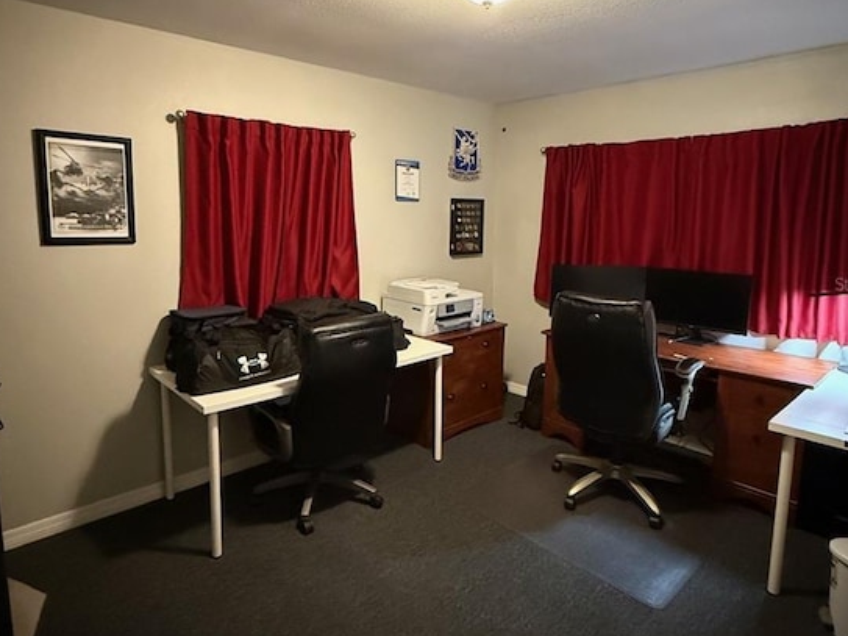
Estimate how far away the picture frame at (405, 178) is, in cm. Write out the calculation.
Edge pixels: (407, 159), (406, 203)
Physical span ≈ 31.3 cm
Apparent span = √((407 − 406)² + (203 − 159)²) = 44 px
Focal length ≈ 520 px
Depth = focal length × physical span ÷ apparent span = 520 × 31.3 ÷ 44 = 369.9 cm
